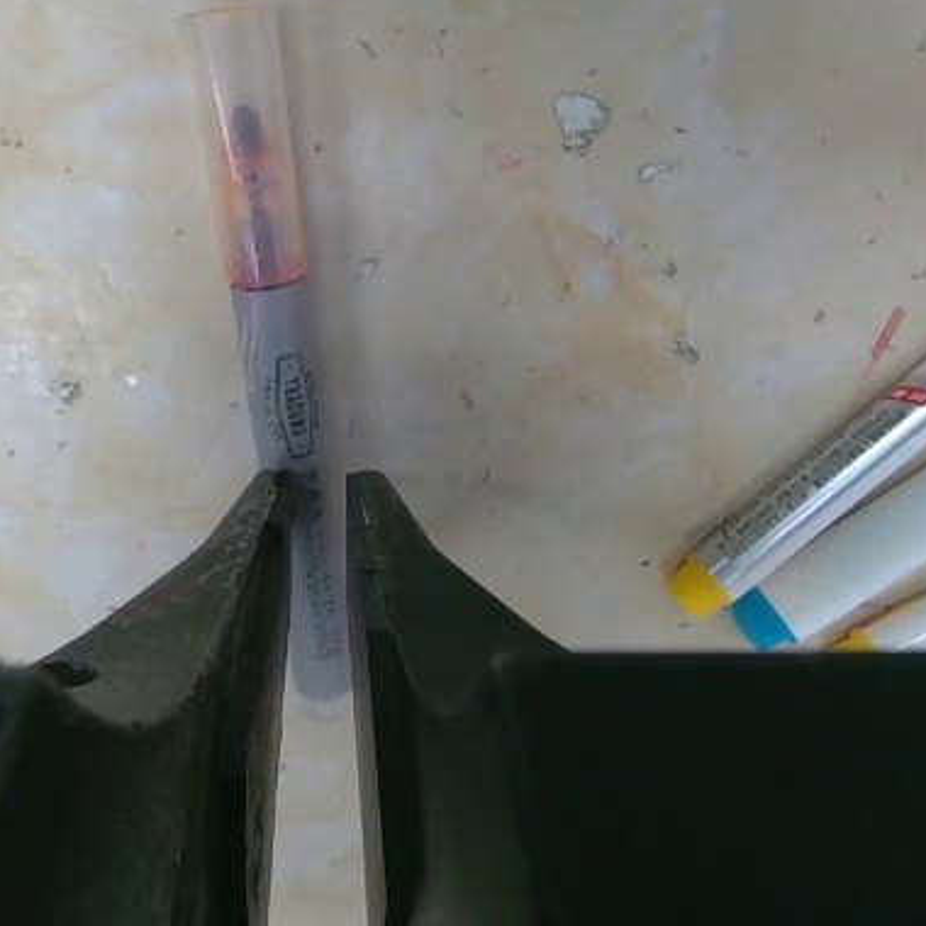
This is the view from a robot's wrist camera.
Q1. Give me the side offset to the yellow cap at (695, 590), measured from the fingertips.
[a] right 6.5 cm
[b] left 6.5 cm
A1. [a] right 6.5 cm

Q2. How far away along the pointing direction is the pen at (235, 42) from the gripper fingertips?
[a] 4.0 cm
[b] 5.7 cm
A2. [a] 4.0 cm

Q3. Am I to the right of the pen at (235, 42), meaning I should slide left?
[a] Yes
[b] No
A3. [a] Yes

